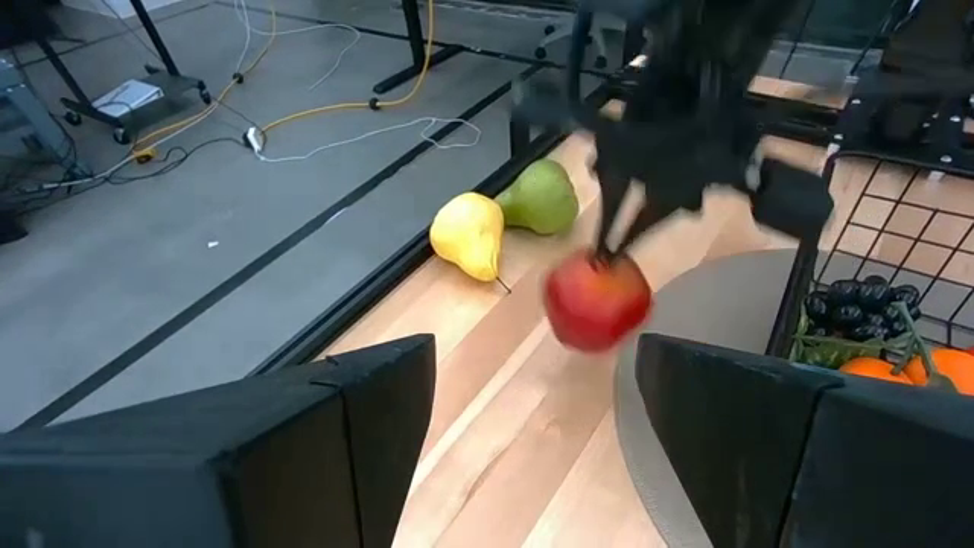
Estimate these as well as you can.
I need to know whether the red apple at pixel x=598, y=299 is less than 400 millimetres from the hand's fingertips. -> yes
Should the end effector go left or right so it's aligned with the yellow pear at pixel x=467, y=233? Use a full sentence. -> Measured against the claw, the yellow pear at pixel x=467, y=233 lies left.
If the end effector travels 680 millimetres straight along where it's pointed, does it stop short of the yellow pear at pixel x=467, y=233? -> no
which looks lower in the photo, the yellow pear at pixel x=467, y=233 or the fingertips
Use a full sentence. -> In the photo, the fingertips appear lower than the yellow pear at pixel x=467, y=233.
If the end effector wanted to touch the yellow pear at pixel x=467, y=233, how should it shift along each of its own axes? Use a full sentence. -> In gripper coordinates, the offset from the fingertips to the yellow pear at pixel x=467, y=233 is 36 millimetres to the left, 73 millimetres down and 396 millimetres forward.
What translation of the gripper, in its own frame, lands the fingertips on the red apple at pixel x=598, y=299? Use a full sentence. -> The TCP reaches the red apple at pixel x=598, y=299 after a tool-frame translation of 61 millimetres to the right, 70 millimetres down and 212 millimetres forward.
